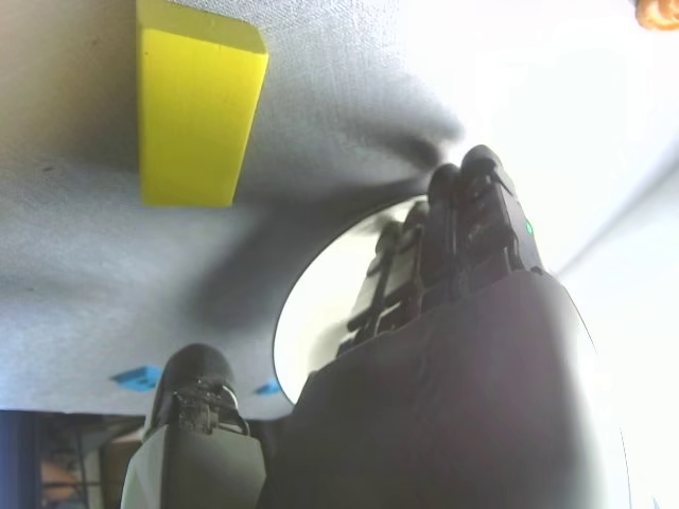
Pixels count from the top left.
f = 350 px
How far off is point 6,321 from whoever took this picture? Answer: about 6.4in
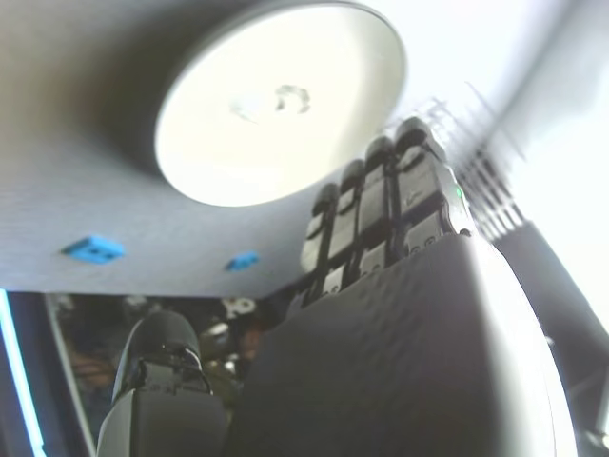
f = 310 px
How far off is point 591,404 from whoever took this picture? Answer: about 21.7in
